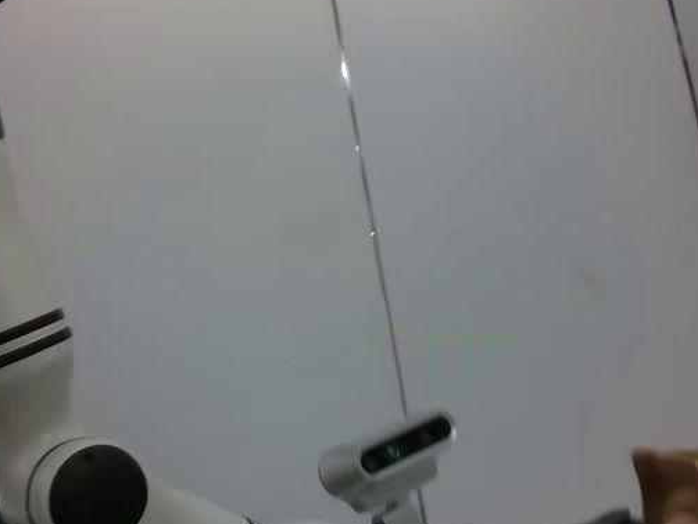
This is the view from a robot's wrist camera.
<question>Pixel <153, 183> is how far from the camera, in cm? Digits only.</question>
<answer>102.3</answer>
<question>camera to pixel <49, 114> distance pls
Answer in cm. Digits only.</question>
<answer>102.5</answer>
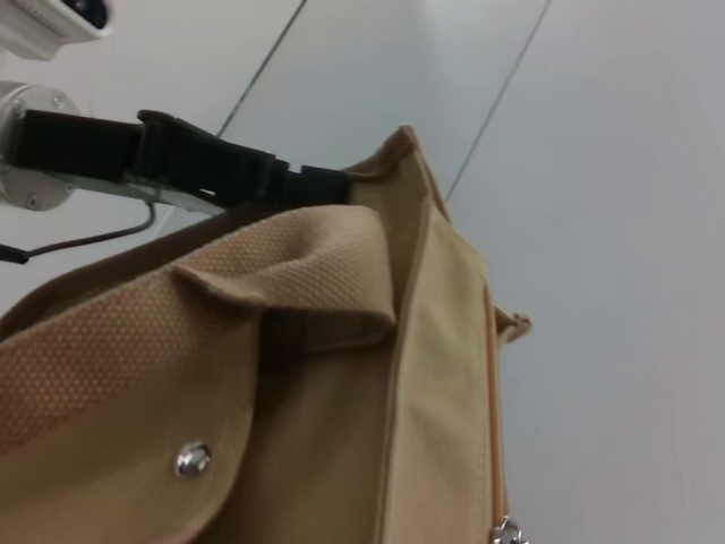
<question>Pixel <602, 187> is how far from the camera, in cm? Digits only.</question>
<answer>76.5</answer>
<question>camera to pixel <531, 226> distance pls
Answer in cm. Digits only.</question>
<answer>78.6</answer>
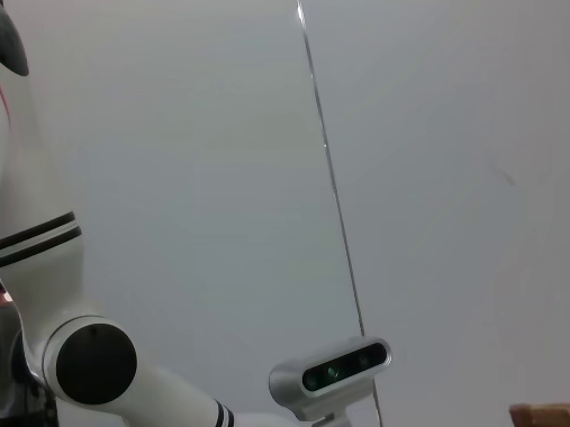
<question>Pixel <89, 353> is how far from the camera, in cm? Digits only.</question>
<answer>53.1</answer>
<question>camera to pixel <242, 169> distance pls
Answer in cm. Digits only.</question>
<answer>101.8</answer>
